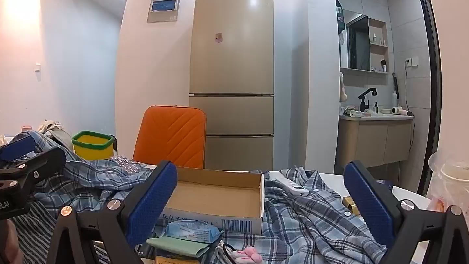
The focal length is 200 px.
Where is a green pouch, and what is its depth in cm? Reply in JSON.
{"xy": [187, 248], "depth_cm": 18.7}
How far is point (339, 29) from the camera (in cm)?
141.7
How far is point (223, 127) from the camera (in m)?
1.210
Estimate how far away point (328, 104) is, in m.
1.358
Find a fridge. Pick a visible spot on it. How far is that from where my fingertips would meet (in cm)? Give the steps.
Where the fingertips would meet: at (262, 158), depth ~ 12.9 cm
Fridge: at (232, 36), depth ~ 119.7 cm
Ahead = object depth - fingertip depth = 119.7 - 12.9 = 106.8 cm
Right of the fingertips ~ -17.7 cm
Down from the fingertips ~ -44.9 cm
Total distance = sqrt(ahead**2 + right**2 + down**2) = sqrt(106.8**2 + (-17.7)**2 + (-44.9)**2) = 117.2 cm
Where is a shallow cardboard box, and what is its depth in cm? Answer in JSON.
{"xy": [228, 200], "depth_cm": 39.4}
